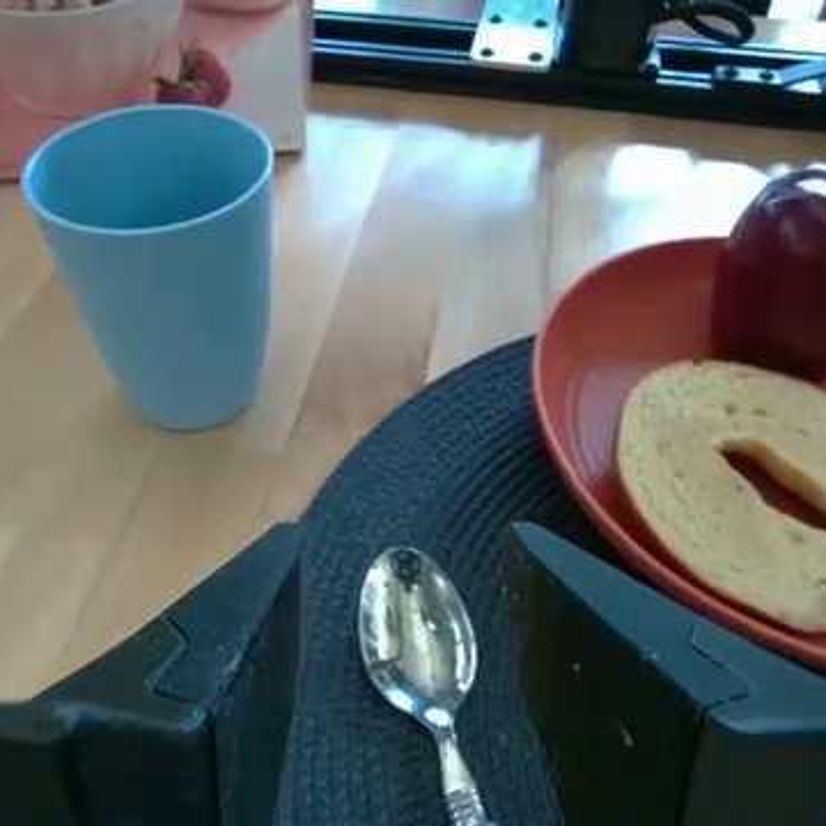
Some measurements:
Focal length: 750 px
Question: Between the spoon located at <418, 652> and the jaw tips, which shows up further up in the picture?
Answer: the jaw tips

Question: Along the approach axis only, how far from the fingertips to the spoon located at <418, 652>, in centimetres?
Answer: 8.1 cm

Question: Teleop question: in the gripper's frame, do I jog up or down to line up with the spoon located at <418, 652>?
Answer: down

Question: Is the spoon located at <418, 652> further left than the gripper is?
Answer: no

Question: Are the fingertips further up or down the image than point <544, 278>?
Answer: down

